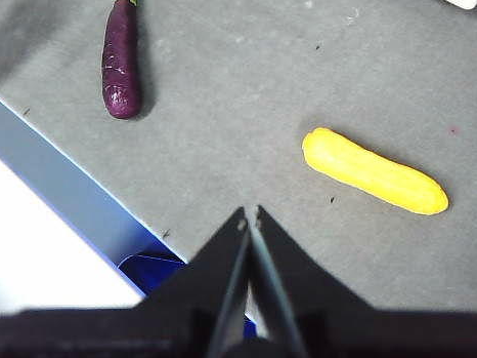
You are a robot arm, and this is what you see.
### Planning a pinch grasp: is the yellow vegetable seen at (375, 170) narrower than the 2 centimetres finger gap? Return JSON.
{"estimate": false}

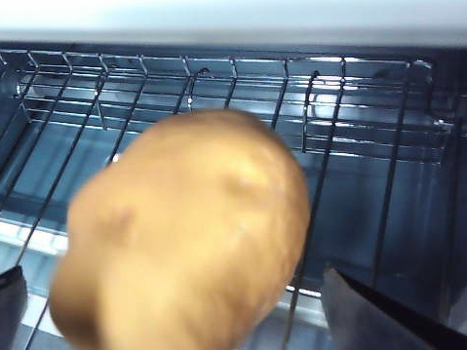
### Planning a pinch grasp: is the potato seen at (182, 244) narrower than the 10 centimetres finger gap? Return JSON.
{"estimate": true}

